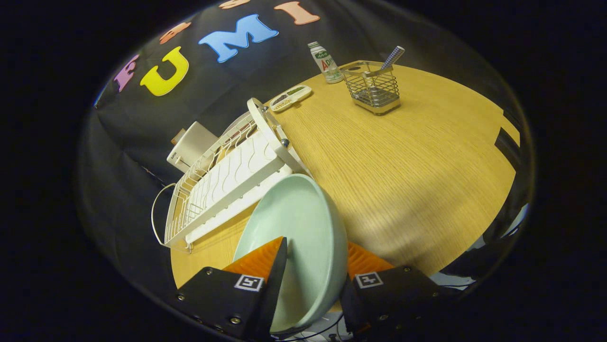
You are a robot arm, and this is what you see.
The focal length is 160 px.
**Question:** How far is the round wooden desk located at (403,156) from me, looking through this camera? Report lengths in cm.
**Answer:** 18.2cm

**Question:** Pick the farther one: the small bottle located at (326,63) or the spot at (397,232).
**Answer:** the small bottle located at (326,63)

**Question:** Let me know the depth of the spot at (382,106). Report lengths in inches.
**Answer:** 9.5in

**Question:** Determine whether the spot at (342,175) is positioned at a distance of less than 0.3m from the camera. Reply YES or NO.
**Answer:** YES

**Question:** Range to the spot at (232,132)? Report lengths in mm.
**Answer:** 384mm

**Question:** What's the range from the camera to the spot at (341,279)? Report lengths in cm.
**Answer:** 6.8cm

